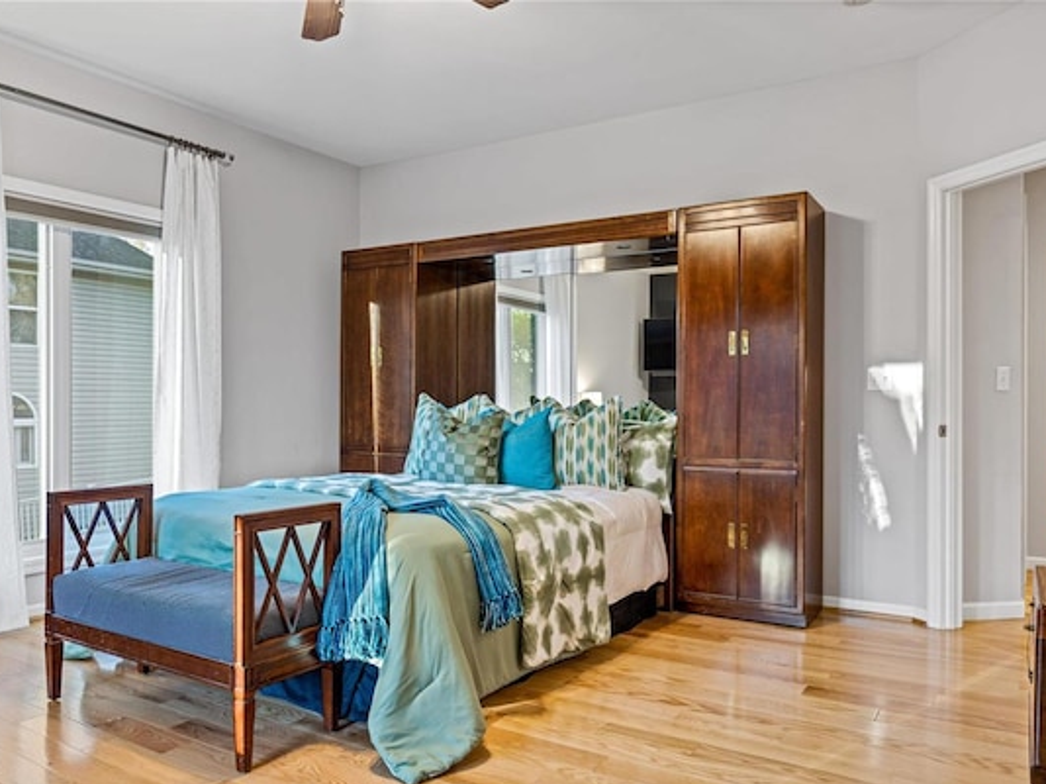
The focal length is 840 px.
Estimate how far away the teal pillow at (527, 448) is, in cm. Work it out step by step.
Edge pixels: (543, 408), (543, 489)
Real size ~ 40.1 cm
Size in the image = 489 - 408 = 81 px
Depth = focal length * real size / size in the image = 840 * 40.1 / 81 = 415.9 cm
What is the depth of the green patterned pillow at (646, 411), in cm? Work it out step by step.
Edge pixels: (622, 416), (675, 413)
Real size ~ 29.4 cm
Size in the image = sqrt((675 - 622)**2 + (416 - 413)**2) = 53 px
Depth = focal length * real size / size in the image = 840 * 29.4 / 53 = 466.0 cm
